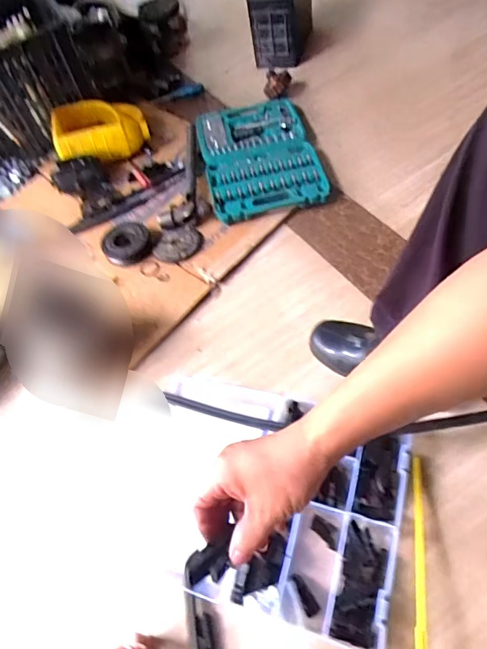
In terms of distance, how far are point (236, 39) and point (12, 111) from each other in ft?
2.52

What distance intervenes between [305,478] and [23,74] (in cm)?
119.2

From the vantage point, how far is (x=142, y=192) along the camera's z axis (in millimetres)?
1092

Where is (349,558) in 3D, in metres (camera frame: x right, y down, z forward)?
(0.145, 0.320, 0.645)

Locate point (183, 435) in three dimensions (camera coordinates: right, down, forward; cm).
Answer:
(-9.8, 18.1, 76.7)

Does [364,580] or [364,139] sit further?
[364,139]

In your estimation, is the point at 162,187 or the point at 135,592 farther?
the point at 162,187

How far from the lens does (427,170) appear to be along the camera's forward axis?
41.64 inches

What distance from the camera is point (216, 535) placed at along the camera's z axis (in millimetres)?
405

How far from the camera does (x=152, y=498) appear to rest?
73.4 centimetres

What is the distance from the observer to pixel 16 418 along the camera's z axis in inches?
34.45

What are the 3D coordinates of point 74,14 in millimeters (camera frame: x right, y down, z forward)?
(-487, -892, 1356)

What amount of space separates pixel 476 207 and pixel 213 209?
70.2cm

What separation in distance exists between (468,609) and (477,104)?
1.17 m

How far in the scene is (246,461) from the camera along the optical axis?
37.9 cm

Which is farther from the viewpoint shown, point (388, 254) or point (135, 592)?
point (388, 254)

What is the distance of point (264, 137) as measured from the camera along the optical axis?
1.12 metres

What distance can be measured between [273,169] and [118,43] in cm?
63.3

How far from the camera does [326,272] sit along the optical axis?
0.93m

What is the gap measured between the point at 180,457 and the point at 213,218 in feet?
1.72

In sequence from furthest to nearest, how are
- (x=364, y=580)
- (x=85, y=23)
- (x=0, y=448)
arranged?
(x=85, y=23)
(x=0, y=448)
(x=364, y=580)

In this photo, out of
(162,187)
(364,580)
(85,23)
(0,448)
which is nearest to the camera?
(364,580)

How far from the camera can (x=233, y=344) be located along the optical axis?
34.47 inches
